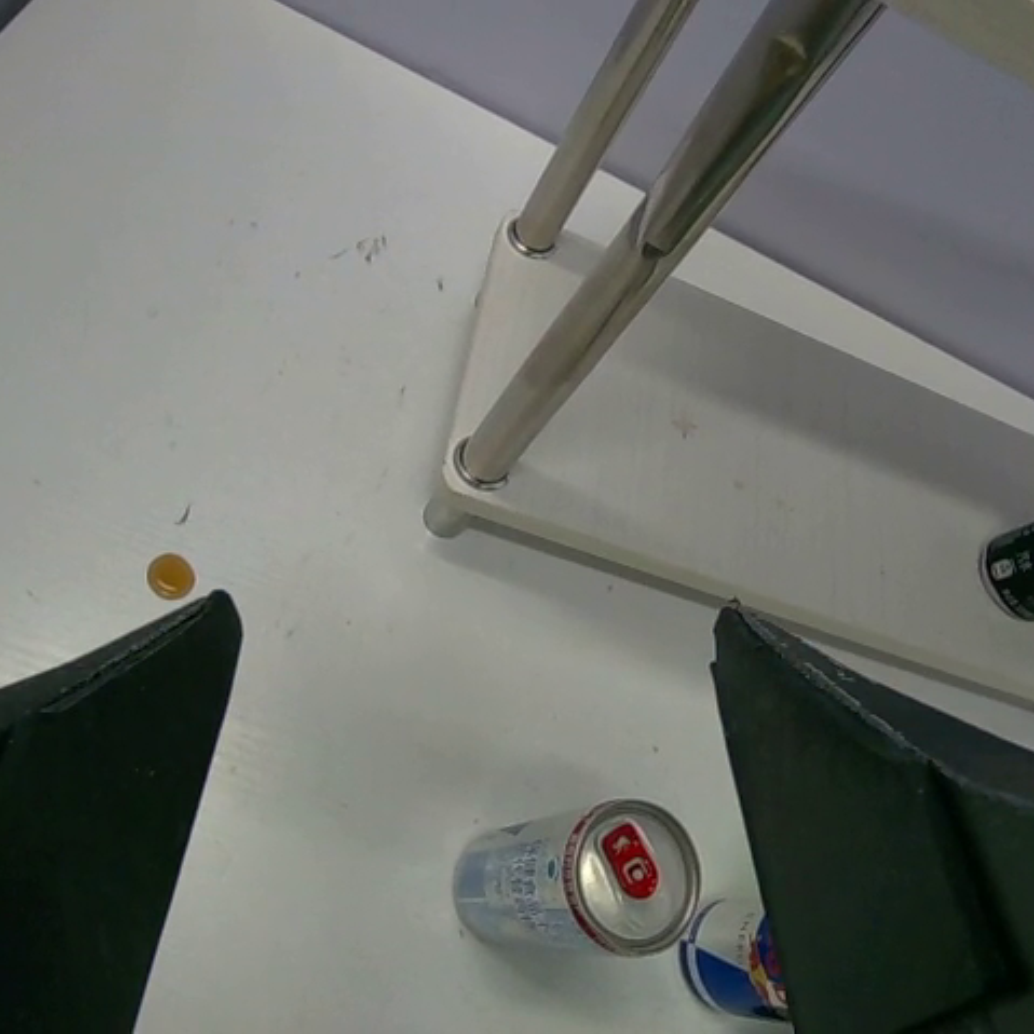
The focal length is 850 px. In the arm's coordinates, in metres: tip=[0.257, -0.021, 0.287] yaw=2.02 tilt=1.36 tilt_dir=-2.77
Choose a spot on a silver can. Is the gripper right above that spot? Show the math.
Silver can: pixel (579, 875)
Spot straight below the gripper: (263, 815)
Gap right in the picture: about 0.095 m
Gap up in the picture: about -0.029 m
Picture right, in the arm's axes = (cos(yaw), sin(yaw)) = (cos(2.02), sin(2.02)) = (-0.434, 0.901)
Picture up, in the arm's axes = (-sin(yaw), cos(yaw)) = (-0.901, -0.434)
Move = gap right * picture right + gap up * picture up = 0.095 * (-0.434, 0.901) + (-0.029) * (-0.901, -0.434) = (-0.015, 0.098) m
Target = tip + move = (0.257, -0.021) + (-0.015, 0.098) = (0.242, 0.077) m
Length of the move = sqrt((-0.015)^2 + 0.098^2) = 0.099 m
Lined up (within 0.02 m)? 0.099 >= 0.02, so no
